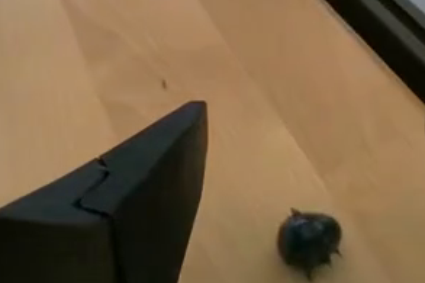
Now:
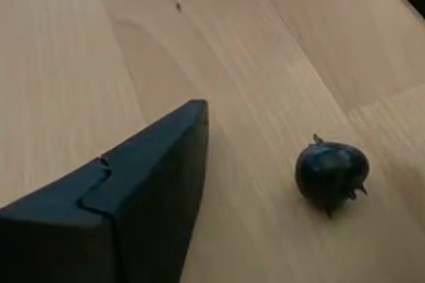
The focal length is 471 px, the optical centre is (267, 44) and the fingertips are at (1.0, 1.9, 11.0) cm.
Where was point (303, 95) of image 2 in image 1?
[283, 162]
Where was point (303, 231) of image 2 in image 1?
out of view
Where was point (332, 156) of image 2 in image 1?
[308, 227]
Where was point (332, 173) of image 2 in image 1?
[310, 241]
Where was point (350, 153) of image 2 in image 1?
[324, 223]
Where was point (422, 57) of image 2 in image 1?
[391, 112]
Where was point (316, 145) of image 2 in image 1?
[294, 217]
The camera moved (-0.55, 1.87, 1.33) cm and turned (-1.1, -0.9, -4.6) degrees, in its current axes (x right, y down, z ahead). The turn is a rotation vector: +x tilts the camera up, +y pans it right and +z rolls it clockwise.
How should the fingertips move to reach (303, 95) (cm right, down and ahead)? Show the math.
Match in image 1: (283, 162)
Lens distortion: small
Corrected for the turn = (283, 162) rotated by (1.1, 0.9, 4.6) degrees = (281, 154)
Parallax in y = 154 - 95 = 59 px
Pixels from centre = 154 - 44 = 110 px
Depth = (focal length * move down - pixels from centre * move ahead) / parallax = (471 * 1.87 - 110 * 1.33) / 59 = (880.77 - 146.3) / 59 = 734.47 / 59 = 12.4 cm
Right of the camera = (x - centre x) * depth / focal length = (303 - 267) * 12.4 / 471 = 0.9 cm
Down from the camera = (y - centre y) * depth / focal length = (95 - 44) * 12.4 / 471 = 1.3 cm
Offset = (right, down, depth) - fingertips = (0.9, 1.3, 12.4) - (1.0, 1.9, 11.0) = (-0.1, -0.6, 1.4) cm
Would the fingertips close on that exact spot? no
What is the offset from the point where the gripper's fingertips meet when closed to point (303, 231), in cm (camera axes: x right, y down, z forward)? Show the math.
Match in image 1: out of view, so can't triangulate
Depth: about 9.8 cm
Right of the camera = (x - centre x) * depth / focal length = (303 - 267) * 9.8 / 471 = 0.7 cm
Down from the camera = (y - centre y) * depth / focal length = (231 - 44) * 9.8 / 471 = 3.9 cm
Offset = (right, down, depth) - fingertips = (0.7, 3.9, 9.8) - (1.0, 1.9, 11.0) = (-0.3, 2.0, -1.2) cm
Would the fingertips close on that exact spot? maybe
